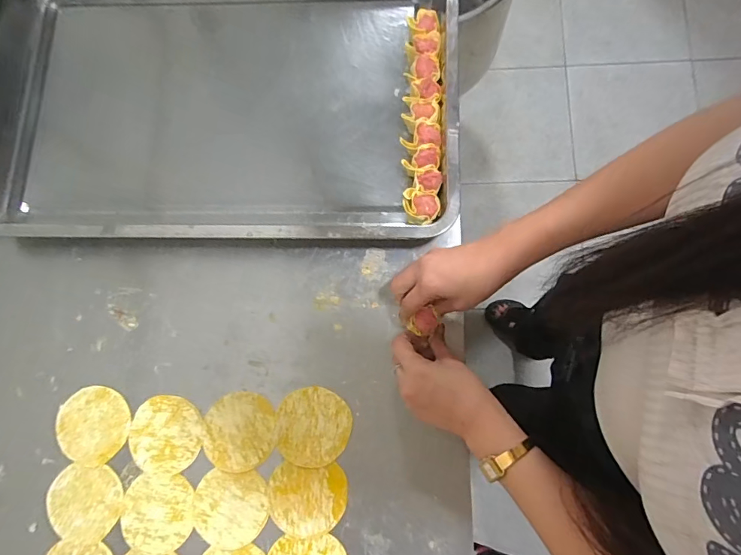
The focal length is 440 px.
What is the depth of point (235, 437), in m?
0.48
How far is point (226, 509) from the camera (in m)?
0.47
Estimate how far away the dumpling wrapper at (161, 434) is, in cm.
48.5
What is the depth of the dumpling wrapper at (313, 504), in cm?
46.6
